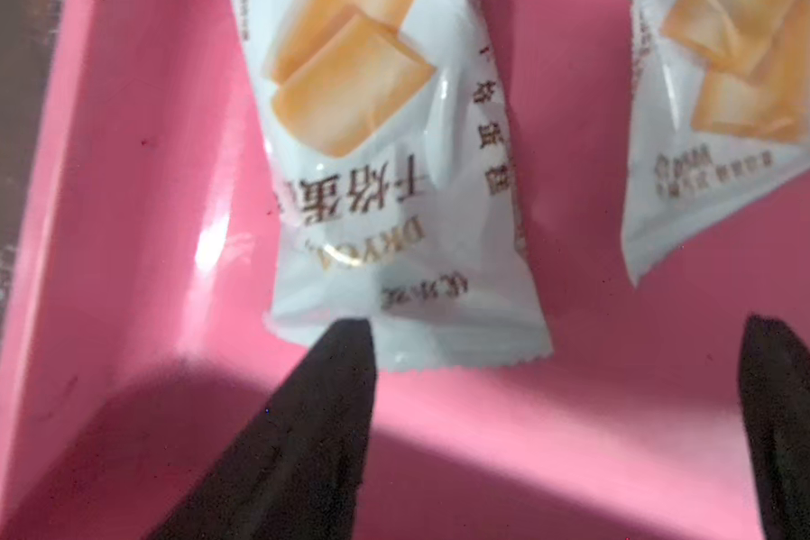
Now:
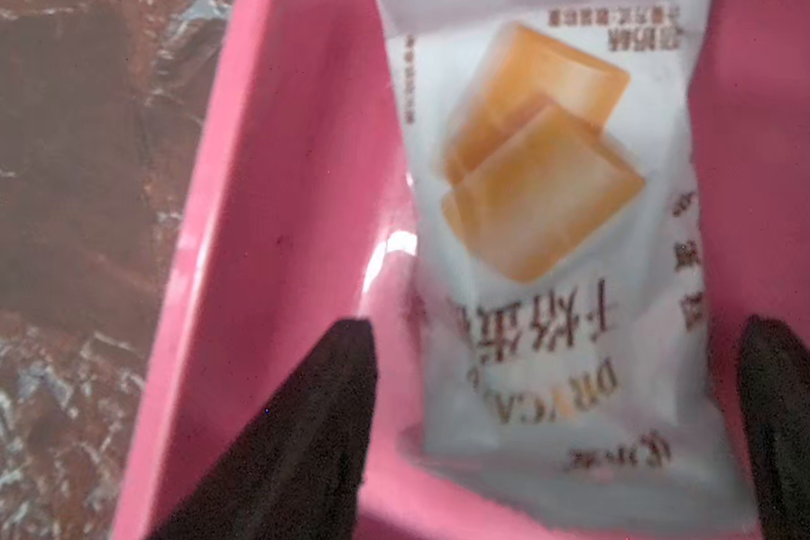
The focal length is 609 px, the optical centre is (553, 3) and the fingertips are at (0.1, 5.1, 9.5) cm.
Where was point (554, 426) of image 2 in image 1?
[367, 270]
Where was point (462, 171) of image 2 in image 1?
[287, 73]
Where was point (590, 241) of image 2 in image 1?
[392, 120]
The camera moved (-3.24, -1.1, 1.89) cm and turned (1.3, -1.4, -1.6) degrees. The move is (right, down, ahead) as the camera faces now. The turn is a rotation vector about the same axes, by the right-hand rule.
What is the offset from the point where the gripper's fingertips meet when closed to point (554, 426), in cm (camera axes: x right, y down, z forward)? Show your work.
In image 1: (367, 270)
Lens distortion: small
Without the rotation = (367, 270) rotated by (-1.3, 1.4, 1.6) degrees = (374, 279)
Parallax in x = 374 - 554 = -180 px
Pixels from centre = 374 - 553 = -179 px
Depth = (focal length × move right - pixels from centre × move ahead) / parallax = (609 × (-3.24) - (-179) × 1.89) / (-180) = (-1973.16 - (-338.31)) / (-180) = -1634.85 / (-180) = 9.1 cm
Right of the camera ≈ 0.0 cm
Down from the camera ≈ 5.9 cm
Offset = (right, down, depth) - fingertips = (0.0, 5.9, 9.1) - (0.1, 5.1, 9.5) = (-0.1, 0.8, -0.4) cm
Is that point where the fingertips would close? yes
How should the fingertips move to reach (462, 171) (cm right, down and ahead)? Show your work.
In image 1: (287, 73)
Lens distortion: small
Without the rotation = (287, 73) rotated by (-1.3, 1.4, 1.6) degrees = (302, 79)
Parallax in x = 302 - 462 = -160 px
Pixels from centre = 302 - 553 = -251 px
Depth = (focal length × move right - pixels from centre × move ahead) / parallax = (609 × (-3.24) - (-251) × 1.89) / (-160) = (-1973.16 - (-474.39)) / (-160) = -1498.77 / (-160) = 9.4 cm
Right of the camera ≈ -1.4 cm
Down from the camera ≈ 2.4 cm
Offset = (right, down, depth) - fingertips = (-1.4, 2.4, 9.4) - (0.1, 5.1, 9.5) = (-1.5, -2.7, -0.1) cm
Is that point where the fingertips would close? no
